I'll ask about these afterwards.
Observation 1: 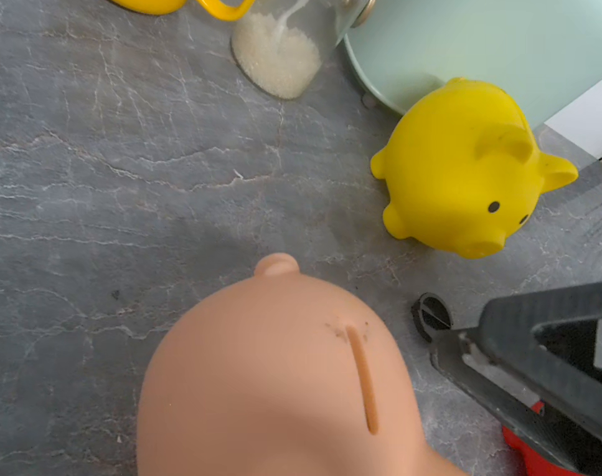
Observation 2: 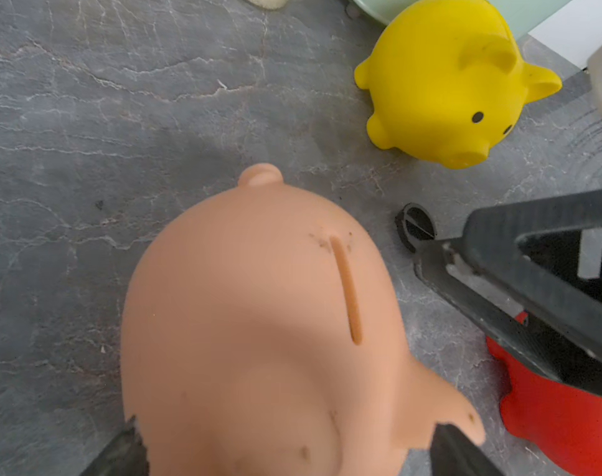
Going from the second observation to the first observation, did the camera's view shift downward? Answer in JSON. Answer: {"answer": "no"}
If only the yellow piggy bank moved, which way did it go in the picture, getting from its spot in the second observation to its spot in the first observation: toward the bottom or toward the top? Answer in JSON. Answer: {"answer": "toward the bottom"}
